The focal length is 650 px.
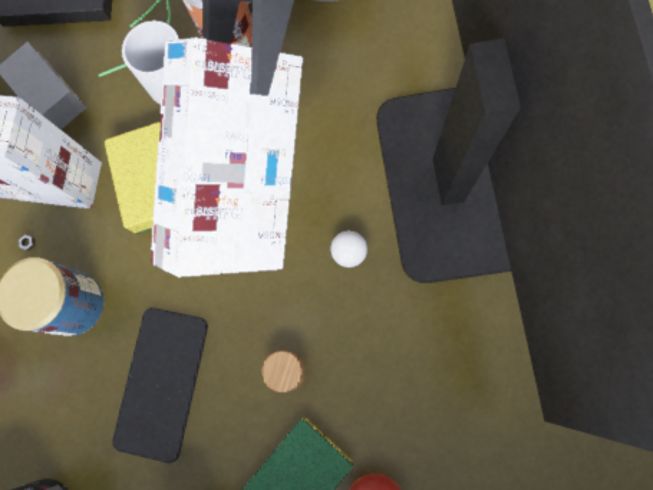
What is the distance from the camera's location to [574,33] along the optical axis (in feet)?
1.169

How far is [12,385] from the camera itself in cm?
73.3

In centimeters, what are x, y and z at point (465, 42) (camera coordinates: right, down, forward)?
(12.9, -18.9, 60.7)

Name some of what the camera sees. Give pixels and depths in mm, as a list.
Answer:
- block [40, 86]: 747 mm
- sponge [293, 483]: 670 mm
- monitor [570, 167]: 398 mm

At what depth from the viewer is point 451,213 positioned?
73.2 centimetres

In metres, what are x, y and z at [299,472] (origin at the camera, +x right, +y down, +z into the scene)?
(-0.028, 0.230, 0.672)

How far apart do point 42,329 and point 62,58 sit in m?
0.369

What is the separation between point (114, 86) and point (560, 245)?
23.10 inches

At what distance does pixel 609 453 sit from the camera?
27.08 inches

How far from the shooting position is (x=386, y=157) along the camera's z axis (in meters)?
0.748

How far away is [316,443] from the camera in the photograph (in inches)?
26.64

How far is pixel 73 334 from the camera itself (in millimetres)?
722

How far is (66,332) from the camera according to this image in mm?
701
